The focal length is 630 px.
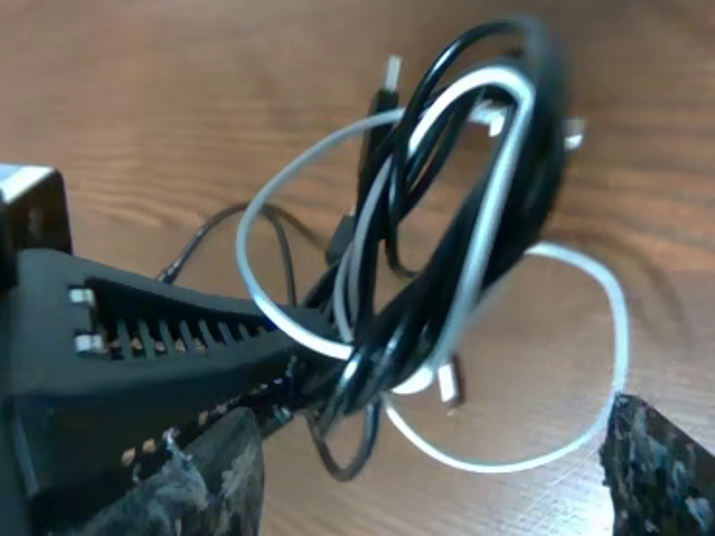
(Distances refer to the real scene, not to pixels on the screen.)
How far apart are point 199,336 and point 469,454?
0.189 m

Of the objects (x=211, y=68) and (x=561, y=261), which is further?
(x=211, y=68)

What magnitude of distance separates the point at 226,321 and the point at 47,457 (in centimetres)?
5.8

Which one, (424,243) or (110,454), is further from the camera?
(424,243)

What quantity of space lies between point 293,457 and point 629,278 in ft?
0.737

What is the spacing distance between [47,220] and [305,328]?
10.2 cm

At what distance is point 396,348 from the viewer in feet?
0.440

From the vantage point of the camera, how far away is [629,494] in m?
0.083

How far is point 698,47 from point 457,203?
13.4cm

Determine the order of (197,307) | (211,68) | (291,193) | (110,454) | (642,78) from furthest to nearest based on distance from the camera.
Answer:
(211,68)
(291,193)
(642,78)
(197,307)
(110,454)

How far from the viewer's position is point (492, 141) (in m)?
0.317

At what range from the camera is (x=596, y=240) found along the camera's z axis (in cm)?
27.8

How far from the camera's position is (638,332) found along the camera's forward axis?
0.263 meters

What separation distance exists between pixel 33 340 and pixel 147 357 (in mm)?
21

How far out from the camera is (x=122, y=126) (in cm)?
54.0

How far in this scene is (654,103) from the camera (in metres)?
0.266

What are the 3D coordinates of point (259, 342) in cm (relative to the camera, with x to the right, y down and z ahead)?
(-2.4, 1.9, 16.2)

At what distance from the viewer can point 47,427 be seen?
11.7 centimetres

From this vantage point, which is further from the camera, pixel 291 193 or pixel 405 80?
pixel 291 193

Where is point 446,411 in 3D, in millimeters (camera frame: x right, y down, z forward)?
(46, 73, 321)

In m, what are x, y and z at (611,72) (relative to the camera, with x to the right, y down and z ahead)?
(0.120, -0.092, 0.280)

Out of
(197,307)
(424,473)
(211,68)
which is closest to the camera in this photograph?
(197,307)

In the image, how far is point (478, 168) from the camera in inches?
12.60
